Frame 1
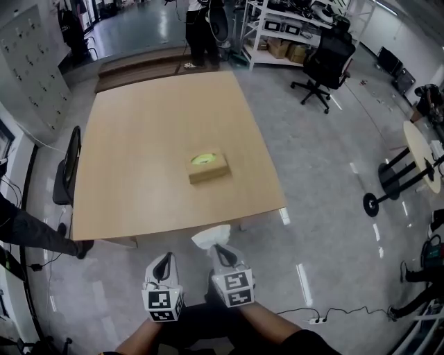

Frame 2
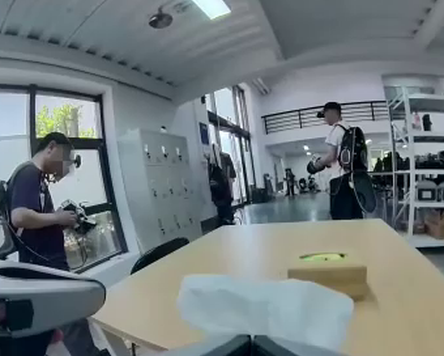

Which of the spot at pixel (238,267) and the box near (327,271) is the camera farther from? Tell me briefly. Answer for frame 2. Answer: The spot at pixel (238,267) lies farther out.
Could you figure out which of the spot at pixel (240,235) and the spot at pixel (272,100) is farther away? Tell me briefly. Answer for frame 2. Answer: The spot at pixel (272,100) is farther.
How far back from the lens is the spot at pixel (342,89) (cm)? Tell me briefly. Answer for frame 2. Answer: Estimated at 501cm.
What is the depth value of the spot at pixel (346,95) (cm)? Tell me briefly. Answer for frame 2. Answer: 497cm.
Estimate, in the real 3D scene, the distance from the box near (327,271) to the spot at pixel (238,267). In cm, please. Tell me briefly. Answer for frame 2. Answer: That's roughly 34cm.
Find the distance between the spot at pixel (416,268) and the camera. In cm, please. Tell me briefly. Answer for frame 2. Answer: About 32cm from the camera.
